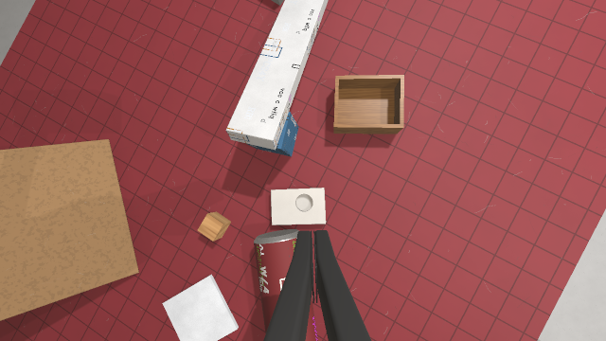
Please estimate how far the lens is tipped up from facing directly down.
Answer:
approx. 8 deg
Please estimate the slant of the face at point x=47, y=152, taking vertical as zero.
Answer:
approx. 51 deg
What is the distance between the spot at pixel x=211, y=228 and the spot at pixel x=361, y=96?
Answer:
approx. 9.1 inches
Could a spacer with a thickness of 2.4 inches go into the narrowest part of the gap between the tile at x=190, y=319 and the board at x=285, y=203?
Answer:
yes
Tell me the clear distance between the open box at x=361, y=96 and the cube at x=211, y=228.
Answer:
approx. 6.5 inches
